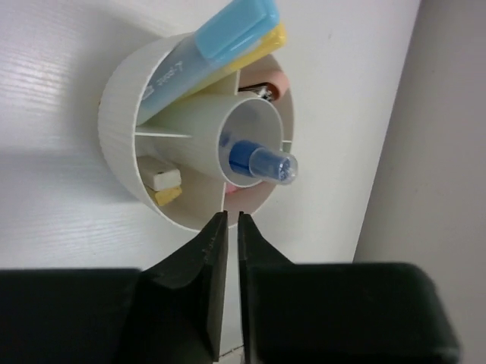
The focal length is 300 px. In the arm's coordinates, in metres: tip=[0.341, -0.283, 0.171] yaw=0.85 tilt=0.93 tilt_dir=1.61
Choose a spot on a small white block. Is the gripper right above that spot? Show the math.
Small white block: pixel (159, 174)
Where the gripper would land: (155, 187)
Error right in the picture ≈ 0.003 m
Error up in the picture ≈ 0.008 m
Picture right, in the arm's axes = (cos(yaw), sin(yaw)) = (cos(0.85), sin(0.85)) = (0.660, 0.751)
Picture up, in the arm's axes = (-sin(yaw), cos(yaw)) = (-0.751, 0.660)
Move = error right · picture right + error up · picture up = 0.003 · (0.660, 0.751) + 0.008 · (-0.751, 0.660) = (-0.004, 0.008) m
New position = tip + move = (0.341, -0.283) + (-0.004, 0.008) = (0.337, -0.275) m
Distance to move = √((-0.004)² + 0.008²) = 0.009 m
Lined up (within 0.02 m)? 0.009 < 0.02, so yes
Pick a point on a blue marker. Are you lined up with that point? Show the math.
Blue marker: pixel (245, 20)
Where the gripper would land: (155, 187)
Error right in the picture ≈ 0.025 m
Error up in the picture ≈ 0.096 m
Picture right, in the arm's axes = (cos(yaw), sin(yaw)) = (cos(0.85), sin(0.85)) = (0.660, 0.751)
Picture up, in the arm's axes = (-sin(yaw), cos(yaw)) = (-0.751, 0.660)
Move = error right · picture right + error up · picture up = 0.025 · (0.660, 0.751) + 0.096 · (-0.751, 0.660) = (-0.056, 0.082) m
New position = tip + move = (0.341, -0.283) + (-0.056, 0.082) = (0.285, -0.201) m
Distance to move = √((-0.056)² + 0.082²) = 0.099 m
Lined up (within 0.02 m)? 0.099 ≥ 0.02, so no
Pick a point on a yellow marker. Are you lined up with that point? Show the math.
Yellow marker: pixel (274, 39)
Where the gripper would land: (155, 187)
Error right in the picture ≈ 0.056 m
Error up in the picture ≈ 0.092 m
Picture right, in the arm's axes = (cos(yaw), sin(yaw)) = (cos(0.85), sin(0.85)) = (0.660, 0.751)
Picture up, in the arm's axes = (-sin(yaw), cos(yaw)) = (-0.751, 0.660)
Move = error right · picture right + error up · picture up = 0.056 · (0.660, 0.751) + 0.092 · (-0.751, 0.660) = (-0.032, 0.103) m
New position = tip + move = (0.341, -0.283) + (-0.032, 0.103) = (0.309, -0.180) m
Distance to move = √((-0.032)² + 0.103²) = 0.108 m
Lined up (within 0.02 m)? 0.108 ≥ 0.02, so no
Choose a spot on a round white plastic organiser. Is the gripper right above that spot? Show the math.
Round white plastic organiser: pixel (125, 140)
Where the gripper would land: (155, 187)
Error right in the picture ≈ -0.020 m
Error up in the picture ≈ 0.035 m
Picture right, in the arm's axes = (cos(yaw), sin(yaw)) = (cos(0.85), sin(0.85)) = (0.660, 0.751)
Picture up, in the arm's axes = (-sin(yaw), cos(yaw)) = (-0.751, 0.660)
Move = error right · picture right + error up · picture up = -0.020 · (0.660, 0.751) + 0.035 · (-0.751, 0.660) = (-0.039, 0.008) m
New position = tip + move = (0.341, -0.283) + (-0.039, 0.008) = (0.302, -0.275) m
Distance to move = √((-0.039)² + 0.008²) = 0.040 m
Lined up (within 0.02 m)? 0.040 ≥ 0.02, so no
